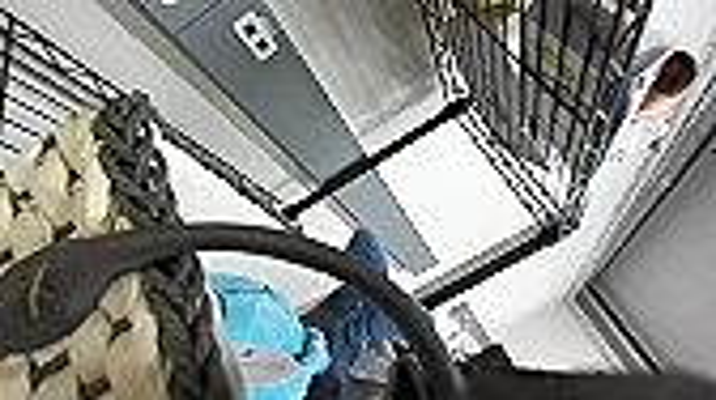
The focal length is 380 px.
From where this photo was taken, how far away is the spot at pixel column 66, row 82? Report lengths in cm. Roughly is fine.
It's roughly 50 centimeters from the lens.
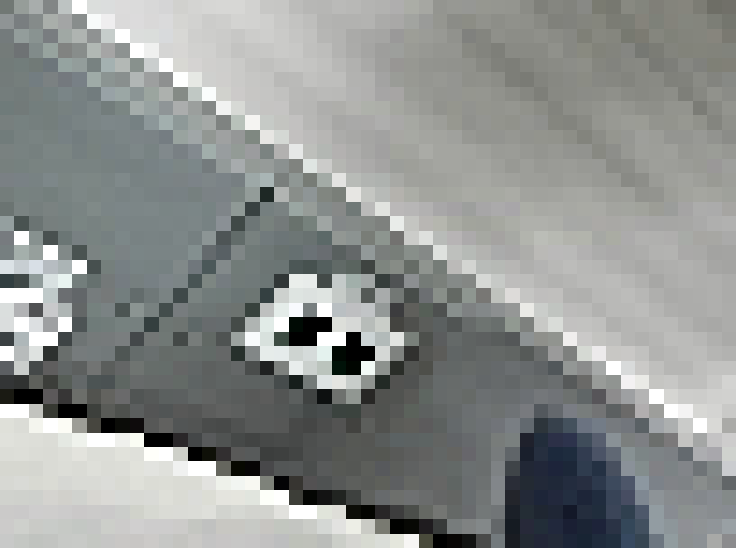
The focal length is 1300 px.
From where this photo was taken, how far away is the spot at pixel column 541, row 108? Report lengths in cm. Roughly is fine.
It's roughly 51 centimeters from the lens.
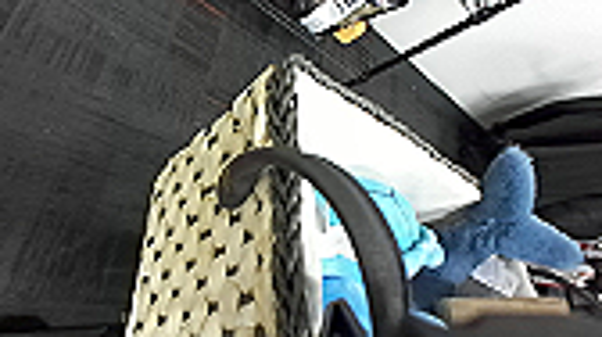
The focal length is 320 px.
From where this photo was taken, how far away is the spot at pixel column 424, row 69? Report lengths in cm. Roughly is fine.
It's roughly 157 centimeters from the lens.
